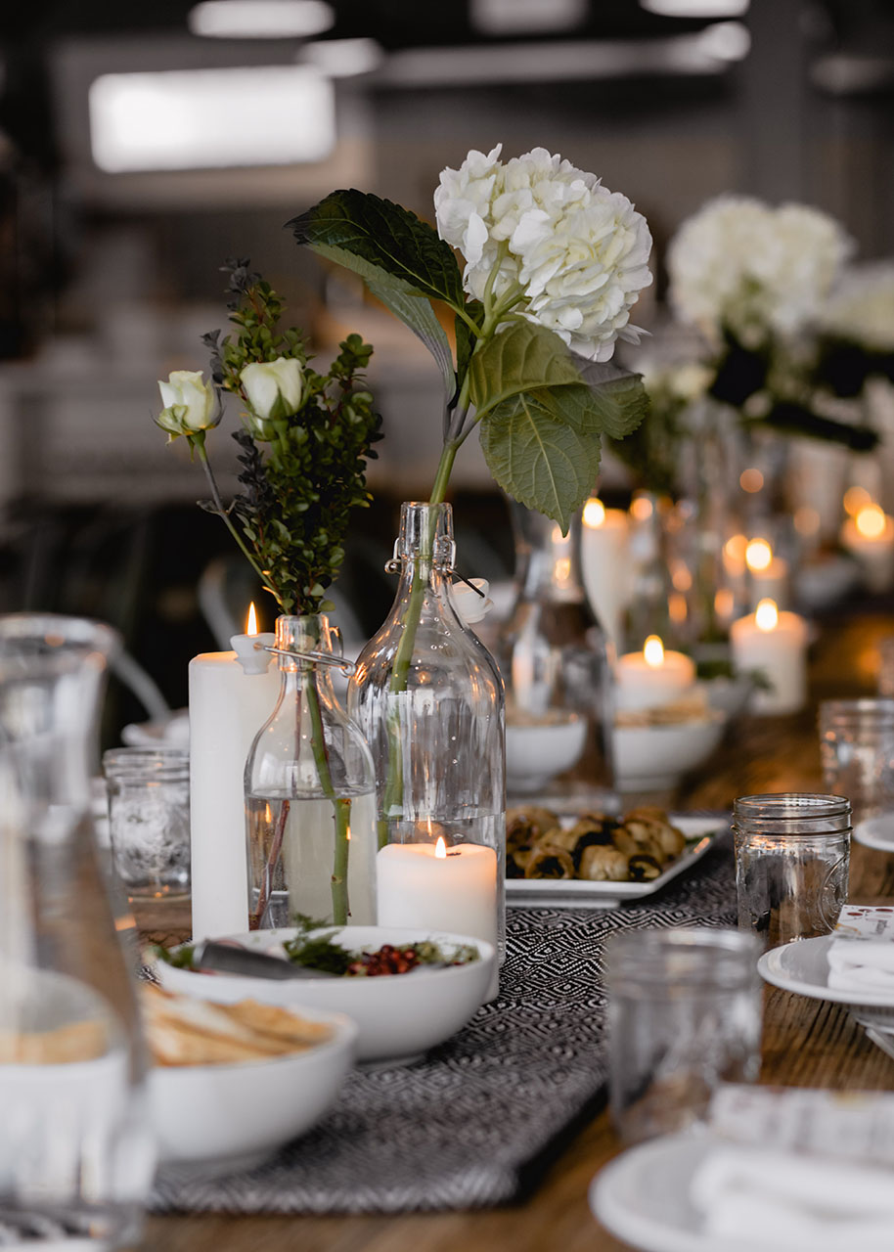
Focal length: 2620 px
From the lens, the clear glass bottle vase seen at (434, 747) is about 1.62 metres away.
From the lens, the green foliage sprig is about 1.52 metres away.
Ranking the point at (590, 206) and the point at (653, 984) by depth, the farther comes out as the point at (590, 206).
